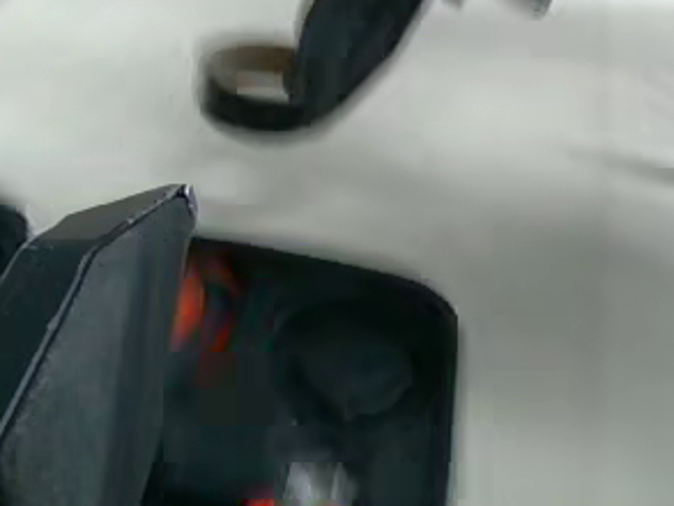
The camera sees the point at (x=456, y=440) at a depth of 28.2 cm.
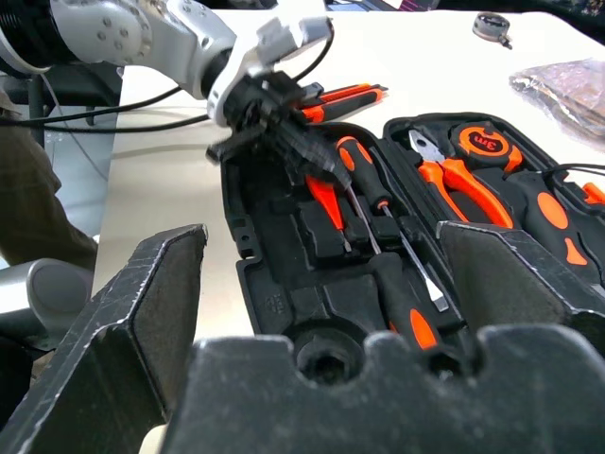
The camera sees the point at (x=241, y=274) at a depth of 22.3 cm.
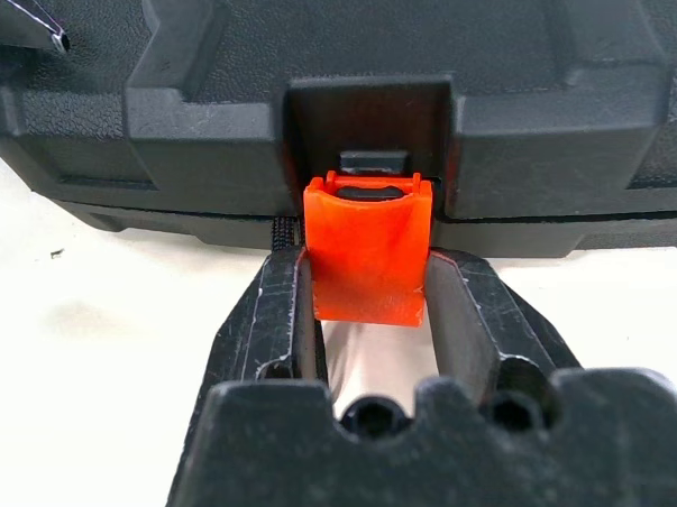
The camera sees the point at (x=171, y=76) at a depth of 9.8 cm.
